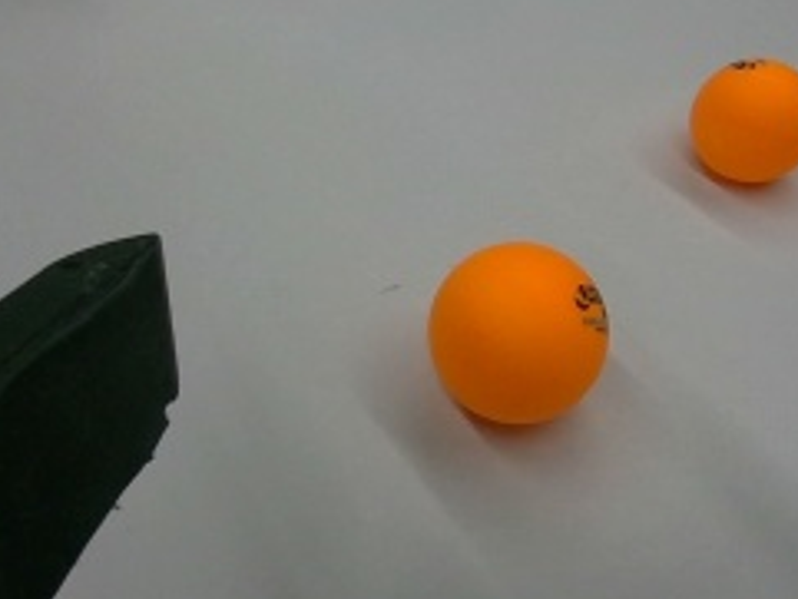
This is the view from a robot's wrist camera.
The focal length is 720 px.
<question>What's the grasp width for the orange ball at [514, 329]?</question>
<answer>3.8 centimeters</answer>
